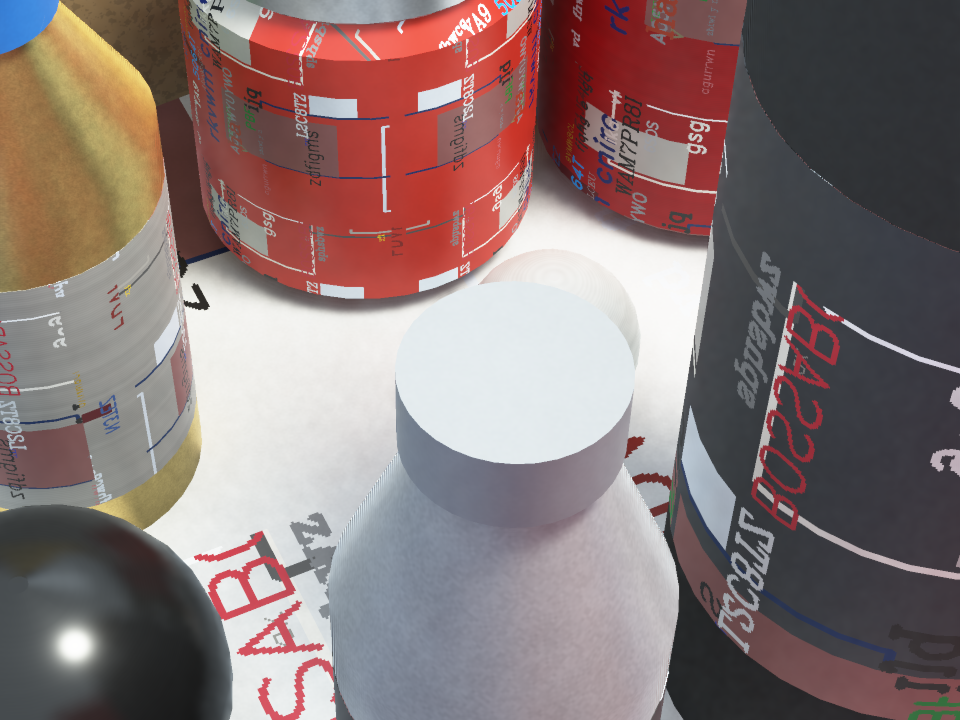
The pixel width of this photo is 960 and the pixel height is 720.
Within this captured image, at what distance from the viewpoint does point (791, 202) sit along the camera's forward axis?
0.278m

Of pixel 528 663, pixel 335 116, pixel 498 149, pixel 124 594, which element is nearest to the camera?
pixel 528 663

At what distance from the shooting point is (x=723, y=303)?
31.1 centimetres

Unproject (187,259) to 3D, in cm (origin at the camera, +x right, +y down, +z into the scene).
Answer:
(-7.0, -2.4, 47.0)

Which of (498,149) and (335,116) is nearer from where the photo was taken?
(335,116)

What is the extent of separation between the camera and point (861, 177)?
0.262 meters

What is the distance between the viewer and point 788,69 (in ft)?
0.873

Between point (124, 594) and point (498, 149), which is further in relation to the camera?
point (498, 149)

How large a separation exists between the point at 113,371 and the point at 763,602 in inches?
5.21

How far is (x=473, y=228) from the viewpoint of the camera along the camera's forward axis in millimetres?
450

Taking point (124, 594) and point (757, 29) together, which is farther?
point (124, 594)

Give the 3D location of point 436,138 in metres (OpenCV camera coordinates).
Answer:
(-0.009, -0.048, 0.421)

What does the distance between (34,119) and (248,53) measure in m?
0.078

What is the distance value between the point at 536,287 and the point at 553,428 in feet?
0.077

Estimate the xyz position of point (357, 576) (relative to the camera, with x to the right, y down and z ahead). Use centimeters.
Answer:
(-1.7, 3.0, 26.8)

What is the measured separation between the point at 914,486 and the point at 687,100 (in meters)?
0.163

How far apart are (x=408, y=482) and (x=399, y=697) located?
32 millimetres

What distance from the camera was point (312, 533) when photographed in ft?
1.370

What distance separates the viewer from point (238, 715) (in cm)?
38.8

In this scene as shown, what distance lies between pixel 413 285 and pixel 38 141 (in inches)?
5.21

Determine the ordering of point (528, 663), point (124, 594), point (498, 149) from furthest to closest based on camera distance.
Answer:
point (498, 149), point (124, 594), point (528, 663)

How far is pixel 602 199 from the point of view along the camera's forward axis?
475 mm

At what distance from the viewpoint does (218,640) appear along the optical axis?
34.8 cm
